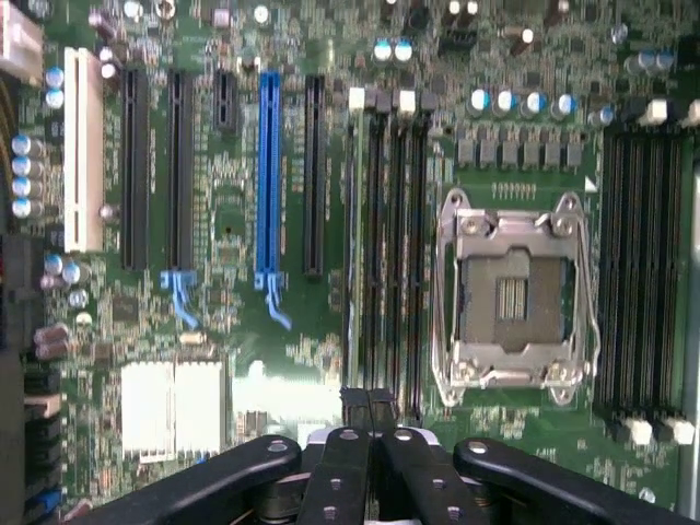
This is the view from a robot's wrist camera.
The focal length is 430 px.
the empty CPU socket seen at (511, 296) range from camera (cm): 21
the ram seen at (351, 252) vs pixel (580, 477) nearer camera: pixel (580, 477)
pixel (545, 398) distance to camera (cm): 21
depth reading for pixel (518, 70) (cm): 20
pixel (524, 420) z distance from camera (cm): 21
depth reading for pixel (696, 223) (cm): 21
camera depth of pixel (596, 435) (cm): 21
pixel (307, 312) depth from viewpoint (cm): 20
